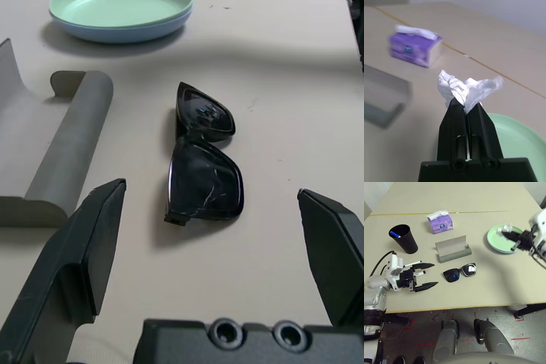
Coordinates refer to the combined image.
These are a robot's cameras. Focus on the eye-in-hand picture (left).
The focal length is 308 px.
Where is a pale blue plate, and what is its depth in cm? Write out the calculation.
Location: (117, 30)
Edges: (52, 17), (188, 17)
Size in pixels = 188 - 52 = 136 px
Actual size ≈ 16.4 cm
Depth = focal length × actual size / size in pixels = 308 × 16.4 / 136 = 37.1 cm
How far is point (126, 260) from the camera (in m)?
0.170
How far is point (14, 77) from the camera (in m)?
0.260
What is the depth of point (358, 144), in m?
0.244
